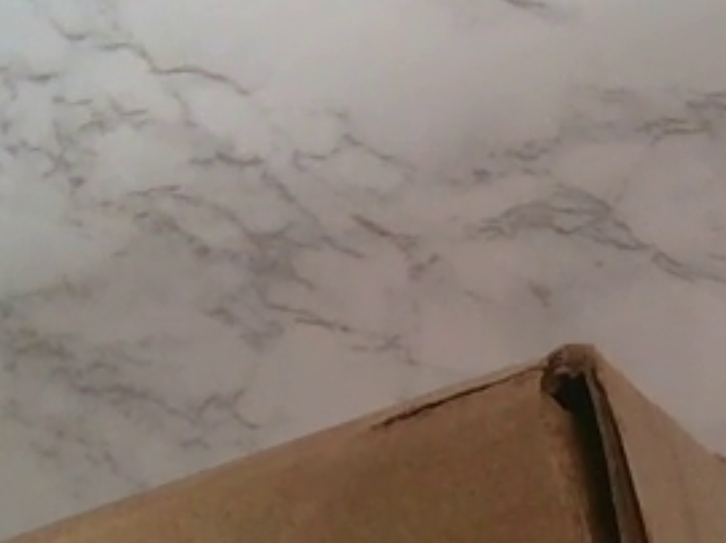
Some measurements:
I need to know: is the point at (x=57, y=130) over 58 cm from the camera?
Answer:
no
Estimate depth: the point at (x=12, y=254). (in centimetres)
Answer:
34.4 cm
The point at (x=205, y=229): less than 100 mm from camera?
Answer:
no
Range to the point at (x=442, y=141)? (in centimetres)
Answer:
28.0 cm
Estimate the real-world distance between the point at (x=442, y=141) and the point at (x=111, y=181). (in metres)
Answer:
0.109 m
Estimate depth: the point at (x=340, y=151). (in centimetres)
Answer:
29.5 cm
